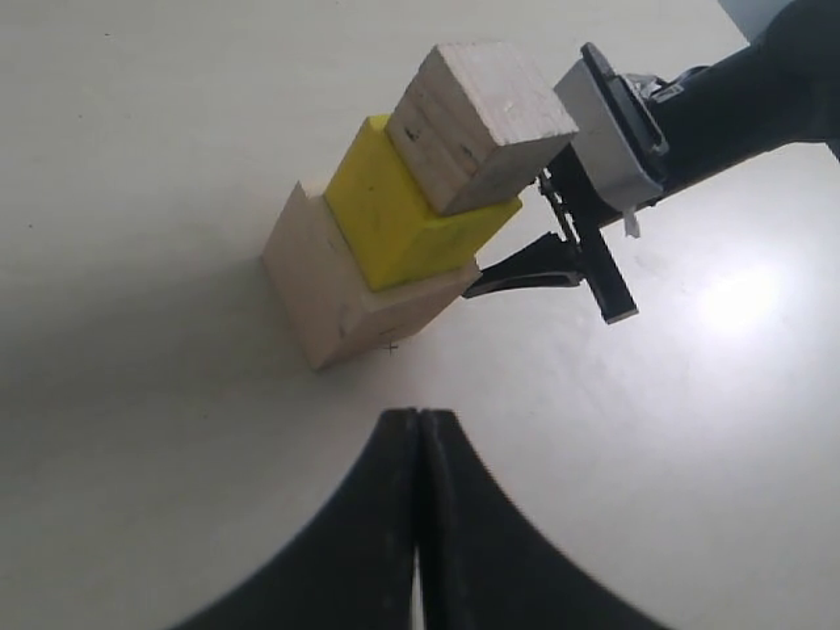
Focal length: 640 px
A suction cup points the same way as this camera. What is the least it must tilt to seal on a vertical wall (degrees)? Approx. 53°.
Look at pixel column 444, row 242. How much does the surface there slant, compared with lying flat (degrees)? Approx. 89°.
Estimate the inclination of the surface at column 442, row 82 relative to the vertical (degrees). Approx. 5°.
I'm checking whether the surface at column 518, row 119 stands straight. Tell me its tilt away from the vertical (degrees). Approx. 88°.
